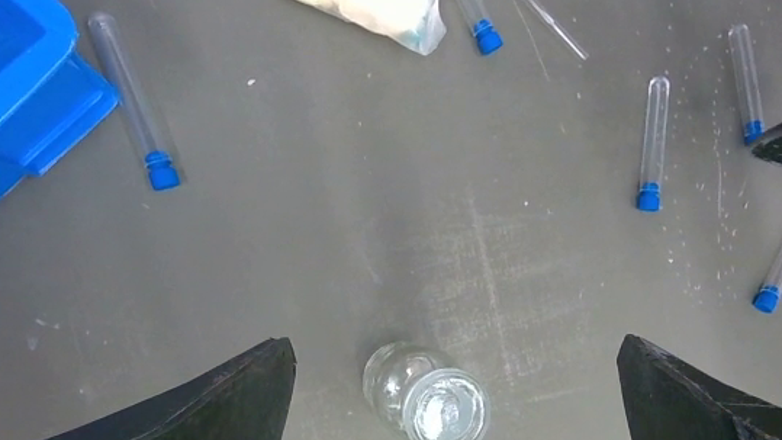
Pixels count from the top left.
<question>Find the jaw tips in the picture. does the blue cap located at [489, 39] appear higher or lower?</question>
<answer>higher</answer>
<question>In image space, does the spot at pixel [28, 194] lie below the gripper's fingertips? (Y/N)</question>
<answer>N</answer>
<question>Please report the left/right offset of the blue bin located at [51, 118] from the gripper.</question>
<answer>17.4cm to the left</answer>
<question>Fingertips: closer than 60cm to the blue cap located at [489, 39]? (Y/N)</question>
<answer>Y</answer>
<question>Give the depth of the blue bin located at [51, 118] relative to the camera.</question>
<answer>24.1cm</answer>
